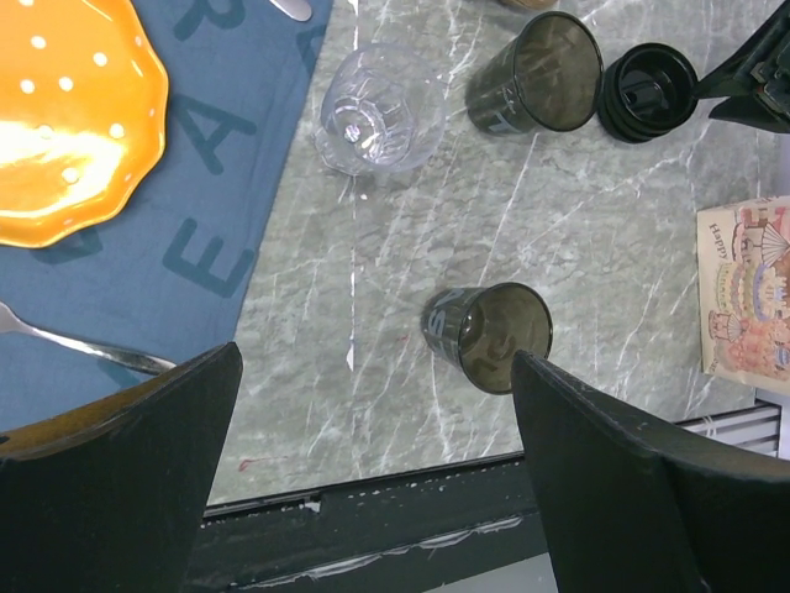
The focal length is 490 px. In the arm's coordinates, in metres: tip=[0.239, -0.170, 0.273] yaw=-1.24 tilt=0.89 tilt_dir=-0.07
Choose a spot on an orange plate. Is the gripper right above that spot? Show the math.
Orange plate: at (83, 77)
Going straight down, the gripper lands at: (246, 296)
Error right in the image ~ -0.106 m
Error up in the image ~ 0.150 m
Image right, in the arm's axes = (cos(yaw), sin(yaw)) = (cos(-1.24), sin(-1.24)) = (0.325, -0.946)
Image up, in the arm's axes = (-sin(yaw), cos(yaw)) = (0.946, 0.325)
Move = error right * image right + error up * image up = -0.106 * (0.325, -0.946) + 0.150 * (0.946, 0.325) = (0.107, 0.149) m
Goal = tip + move = (0.239, -0.170) + (0.107, 0.149) = (0.346, -0.021) m
Length of the move = sqrt(0.107**2 + 0.149**2) = 0.183 m
Lined up (within 0.02 m)? 0.183 >= 0.02, so no
